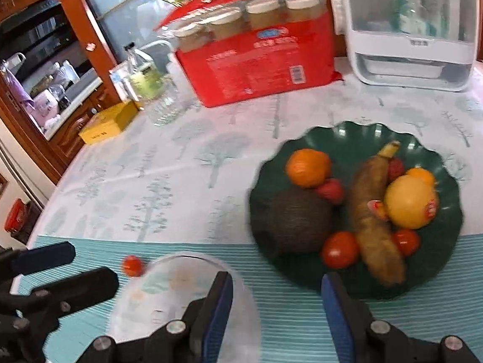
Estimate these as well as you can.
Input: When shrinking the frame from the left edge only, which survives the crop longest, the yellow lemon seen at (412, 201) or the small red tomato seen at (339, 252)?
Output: The yellow lemon
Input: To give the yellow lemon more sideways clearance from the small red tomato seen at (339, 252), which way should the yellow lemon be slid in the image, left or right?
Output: Right
